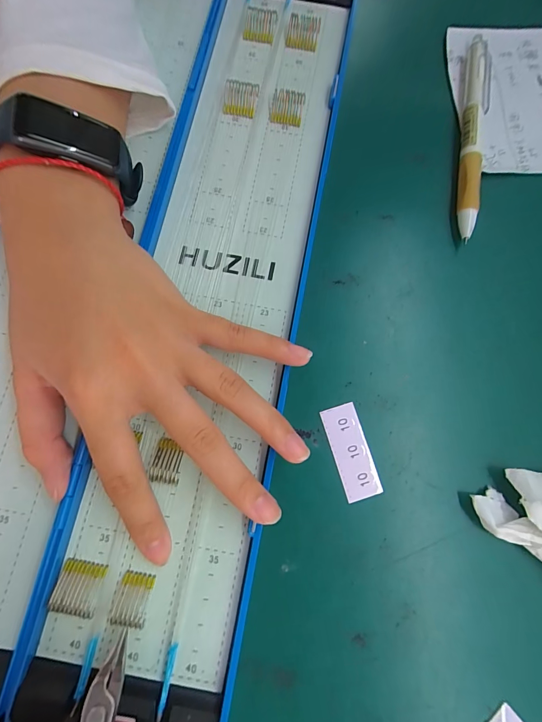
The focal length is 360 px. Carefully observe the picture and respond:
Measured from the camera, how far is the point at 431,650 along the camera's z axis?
16.0 centimetres

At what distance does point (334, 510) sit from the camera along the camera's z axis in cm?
17.4

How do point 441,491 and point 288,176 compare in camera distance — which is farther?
point 288,176

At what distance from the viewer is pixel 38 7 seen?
167 mm

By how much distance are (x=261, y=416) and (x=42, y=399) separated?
0.098 m

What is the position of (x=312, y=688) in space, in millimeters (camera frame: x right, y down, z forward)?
(18, 145, 158)

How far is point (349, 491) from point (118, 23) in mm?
274

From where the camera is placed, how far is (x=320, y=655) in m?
0.159

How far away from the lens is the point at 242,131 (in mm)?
214

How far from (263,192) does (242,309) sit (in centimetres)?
7.1

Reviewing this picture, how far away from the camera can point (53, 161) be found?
0.153 metres

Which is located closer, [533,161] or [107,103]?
[107,103]

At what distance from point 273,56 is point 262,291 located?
0.160 metres

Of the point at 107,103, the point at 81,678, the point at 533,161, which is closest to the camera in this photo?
the point at 81,678

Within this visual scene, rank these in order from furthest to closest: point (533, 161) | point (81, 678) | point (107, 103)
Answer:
point (533, 161) → point (107, 103) → point (81, 678)

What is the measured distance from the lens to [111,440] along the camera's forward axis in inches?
5.60

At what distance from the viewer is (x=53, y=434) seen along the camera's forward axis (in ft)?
0.520

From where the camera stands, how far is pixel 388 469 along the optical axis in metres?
0.178

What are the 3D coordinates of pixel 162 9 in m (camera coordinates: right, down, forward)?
(-0.071, -0.230, 0.233)

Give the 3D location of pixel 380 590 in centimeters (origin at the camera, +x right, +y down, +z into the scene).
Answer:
(5.1, 10.7, 16.6)

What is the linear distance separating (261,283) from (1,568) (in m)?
0.181

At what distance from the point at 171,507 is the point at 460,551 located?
0.138 meters

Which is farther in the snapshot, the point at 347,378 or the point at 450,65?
the point at 450,65
